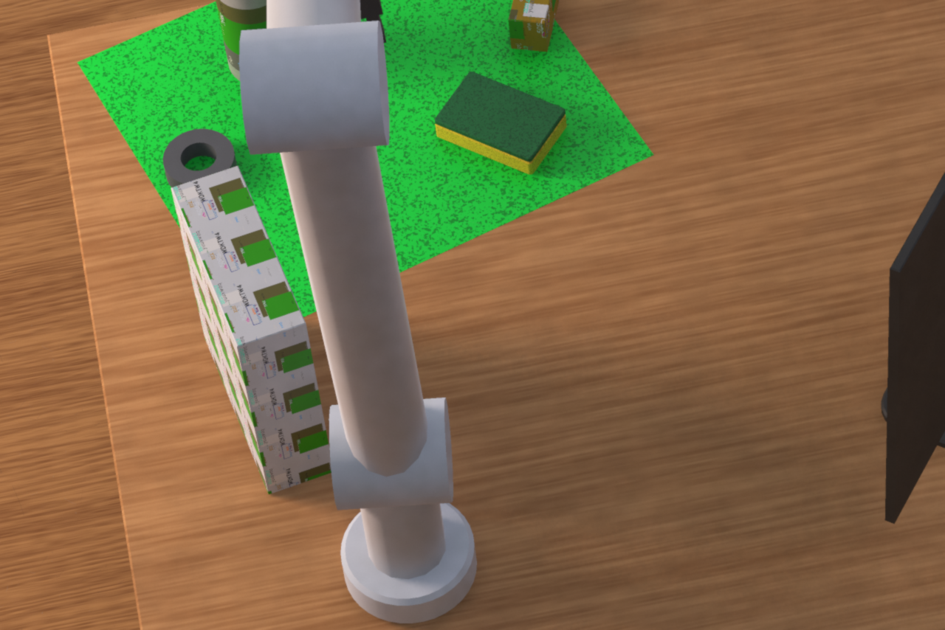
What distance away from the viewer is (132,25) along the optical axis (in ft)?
11.481

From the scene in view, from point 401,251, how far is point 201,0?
1335 millimetres

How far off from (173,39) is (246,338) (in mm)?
550

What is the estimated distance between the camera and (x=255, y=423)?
309.7 cm

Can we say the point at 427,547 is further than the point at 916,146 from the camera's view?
No

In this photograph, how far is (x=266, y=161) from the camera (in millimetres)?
3392

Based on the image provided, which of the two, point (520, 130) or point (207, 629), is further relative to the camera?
point (520, 130)

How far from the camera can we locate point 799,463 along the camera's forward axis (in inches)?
124.37

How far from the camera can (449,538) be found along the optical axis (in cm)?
310.0

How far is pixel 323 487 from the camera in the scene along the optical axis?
318.1cm

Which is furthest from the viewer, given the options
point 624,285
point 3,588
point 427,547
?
point 3,588

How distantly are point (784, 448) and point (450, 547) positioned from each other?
296 millimetres

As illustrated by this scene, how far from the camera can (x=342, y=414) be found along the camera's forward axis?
2.897m

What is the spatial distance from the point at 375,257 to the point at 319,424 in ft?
1.608

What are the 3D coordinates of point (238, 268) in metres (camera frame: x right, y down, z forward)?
(-0.187, -0.037, 3.057)

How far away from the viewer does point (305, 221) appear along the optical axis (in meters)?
2.615

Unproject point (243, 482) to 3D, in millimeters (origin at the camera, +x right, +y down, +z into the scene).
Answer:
(-191, 140, 3190)
